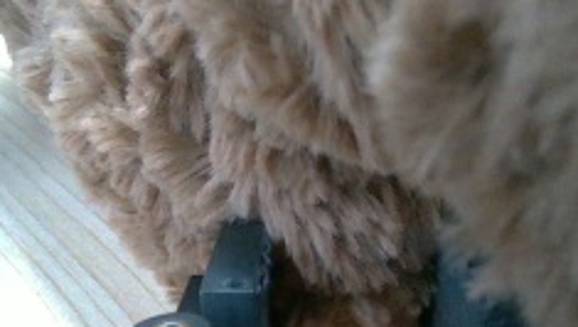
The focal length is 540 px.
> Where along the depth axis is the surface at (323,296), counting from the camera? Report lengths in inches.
The depth is 3.5 inches.
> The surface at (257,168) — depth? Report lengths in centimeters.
It's about 8.7 centimeters away.
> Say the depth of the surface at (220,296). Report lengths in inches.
Looks like 3.0 inches.
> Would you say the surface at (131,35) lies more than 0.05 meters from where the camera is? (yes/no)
Yes.
